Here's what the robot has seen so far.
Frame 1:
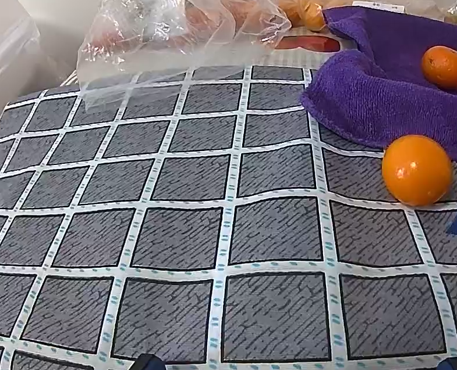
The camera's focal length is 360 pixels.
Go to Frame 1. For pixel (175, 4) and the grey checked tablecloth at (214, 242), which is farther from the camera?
pixel (175, 4)

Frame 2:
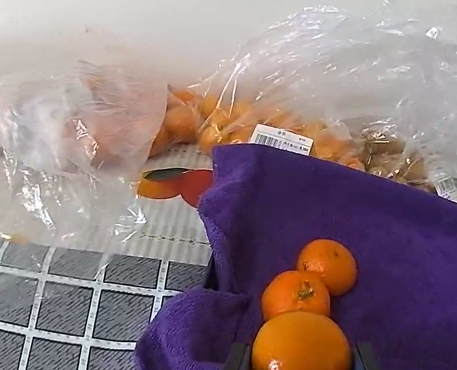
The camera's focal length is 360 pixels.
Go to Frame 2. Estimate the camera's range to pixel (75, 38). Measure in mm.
about 383mm

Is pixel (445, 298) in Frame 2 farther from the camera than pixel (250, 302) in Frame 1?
yes

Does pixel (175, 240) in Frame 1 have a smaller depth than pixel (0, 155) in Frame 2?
yes

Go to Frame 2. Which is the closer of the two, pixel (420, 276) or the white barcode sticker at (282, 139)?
pixel (420, 276)

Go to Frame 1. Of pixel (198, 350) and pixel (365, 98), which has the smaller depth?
pixel (198, 350)

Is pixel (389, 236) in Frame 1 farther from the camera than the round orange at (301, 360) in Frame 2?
yes

